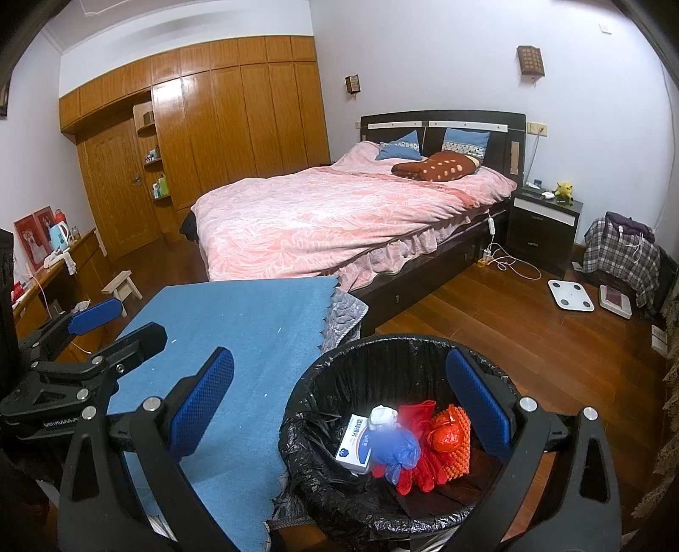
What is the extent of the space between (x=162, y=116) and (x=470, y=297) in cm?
350.2

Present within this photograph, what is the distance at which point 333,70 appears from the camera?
8.690 ft

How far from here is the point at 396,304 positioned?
46.89 inches

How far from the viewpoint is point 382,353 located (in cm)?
43.2

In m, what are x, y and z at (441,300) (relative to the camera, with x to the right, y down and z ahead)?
(0.527, 0.112, 1.286)

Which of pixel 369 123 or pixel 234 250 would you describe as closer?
pixel 234 250

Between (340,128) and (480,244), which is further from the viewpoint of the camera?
(340,128)

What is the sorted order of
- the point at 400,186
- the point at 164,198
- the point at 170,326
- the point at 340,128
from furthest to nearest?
the point at 340,128 → the point at 164,198 → the point at 400,186 → the point at 170,326

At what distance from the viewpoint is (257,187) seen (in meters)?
1.759

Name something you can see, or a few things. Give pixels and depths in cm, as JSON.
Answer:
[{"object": "white wad", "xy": [382, 414], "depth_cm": 39.6}, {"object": "crumpled blue plastic bag", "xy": [393, 446], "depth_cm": 33.9}, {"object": "blue cloth", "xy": [255, 323], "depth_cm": 53.4}, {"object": "black bag", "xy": [306, 404], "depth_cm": 32.0}]

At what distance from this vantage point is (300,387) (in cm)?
34.8

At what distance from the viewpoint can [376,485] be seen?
307 millimetres

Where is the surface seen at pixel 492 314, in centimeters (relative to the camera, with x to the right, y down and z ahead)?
(75.6, 17.7, 113.4)

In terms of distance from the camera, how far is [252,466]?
0.268 metres

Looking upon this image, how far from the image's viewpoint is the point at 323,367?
0.381 metres

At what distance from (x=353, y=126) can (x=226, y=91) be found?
5.568 ft

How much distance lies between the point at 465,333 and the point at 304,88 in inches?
140.51

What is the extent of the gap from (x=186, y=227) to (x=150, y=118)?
6.184 feet
